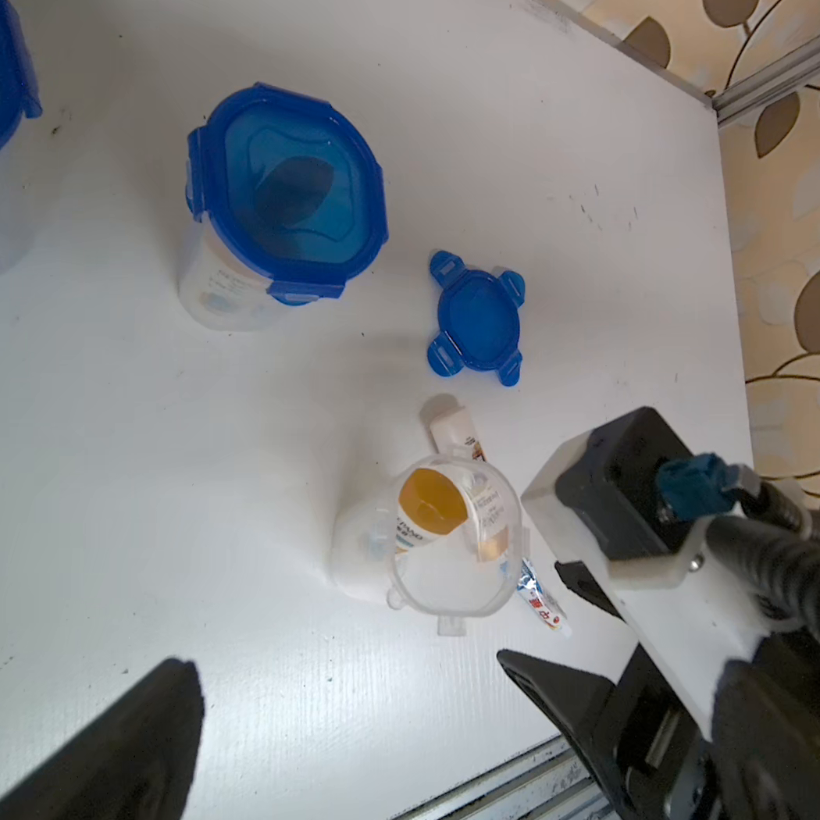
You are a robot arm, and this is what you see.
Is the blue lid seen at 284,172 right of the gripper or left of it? Left
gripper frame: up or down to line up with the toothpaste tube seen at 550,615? Down
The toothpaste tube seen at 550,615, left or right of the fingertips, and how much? Right 85 mm
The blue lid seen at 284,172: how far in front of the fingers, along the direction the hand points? 191 mm
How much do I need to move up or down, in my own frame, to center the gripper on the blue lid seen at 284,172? Up 64 mm
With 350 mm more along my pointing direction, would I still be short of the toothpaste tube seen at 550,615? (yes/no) No
